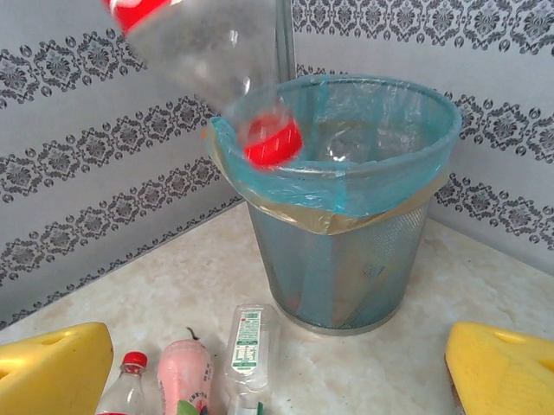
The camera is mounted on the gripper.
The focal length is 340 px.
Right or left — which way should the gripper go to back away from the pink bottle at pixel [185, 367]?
right
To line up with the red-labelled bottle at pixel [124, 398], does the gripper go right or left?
left
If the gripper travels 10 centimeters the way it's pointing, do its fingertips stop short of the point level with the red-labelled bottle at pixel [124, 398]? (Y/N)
Y
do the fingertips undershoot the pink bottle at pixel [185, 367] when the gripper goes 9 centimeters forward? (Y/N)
Y
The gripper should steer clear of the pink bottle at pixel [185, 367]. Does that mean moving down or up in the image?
up
